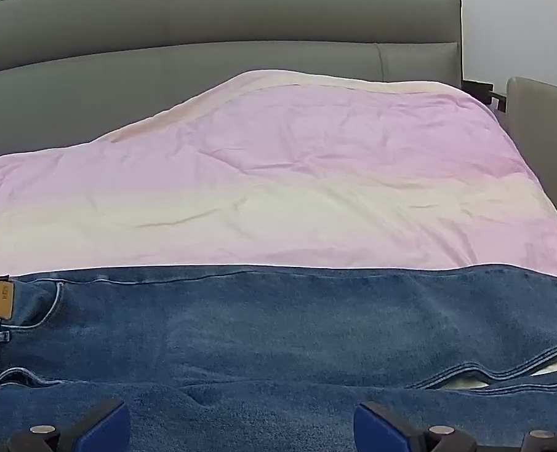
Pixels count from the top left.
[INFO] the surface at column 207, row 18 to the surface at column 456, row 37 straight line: 819 millimeters
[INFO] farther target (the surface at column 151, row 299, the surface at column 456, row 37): the surface at column 456, row 37
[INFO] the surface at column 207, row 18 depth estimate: 1219 millimeters
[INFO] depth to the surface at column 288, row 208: 761 millimeters
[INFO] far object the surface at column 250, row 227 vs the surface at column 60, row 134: the surface at column 60, row 134
